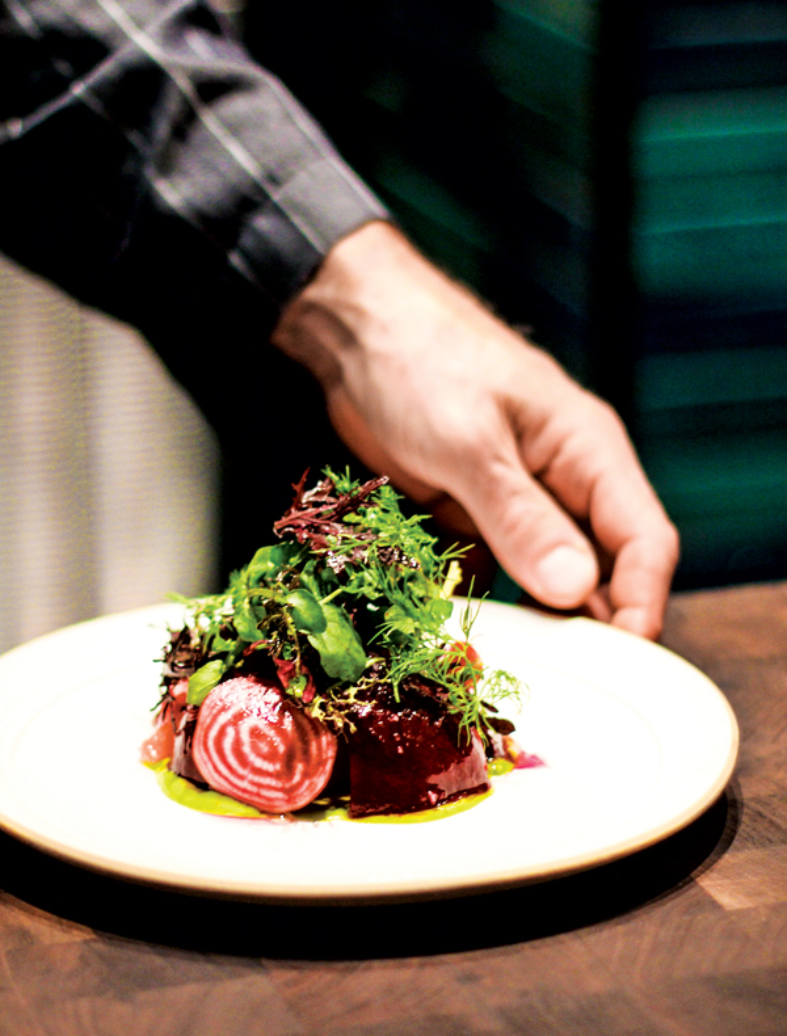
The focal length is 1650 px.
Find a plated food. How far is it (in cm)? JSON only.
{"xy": [332, 676], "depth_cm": 55.8}
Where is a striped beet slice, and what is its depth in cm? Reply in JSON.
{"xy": [261, 746], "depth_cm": 55.2}
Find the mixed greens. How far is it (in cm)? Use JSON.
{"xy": [343, 611], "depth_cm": 56.8}
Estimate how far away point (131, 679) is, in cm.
63.4
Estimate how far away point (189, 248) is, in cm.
82.4
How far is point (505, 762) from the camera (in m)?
0.581
